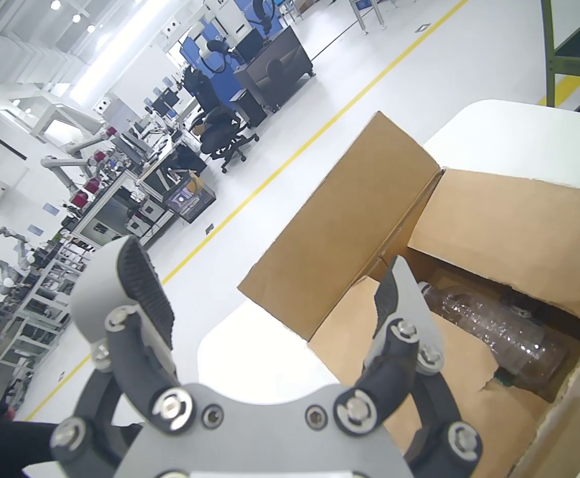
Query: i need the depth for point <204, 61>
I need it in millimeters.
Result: 3091
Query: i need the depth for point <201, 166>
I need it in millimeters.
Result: 3688
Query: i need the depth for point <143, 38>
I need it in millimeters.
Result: 4454
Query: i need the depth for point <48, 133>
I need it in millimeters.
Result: 3802
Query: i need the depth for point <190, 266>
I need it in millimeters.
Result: 2199
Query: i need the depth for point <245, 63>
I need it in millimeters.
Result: 3115
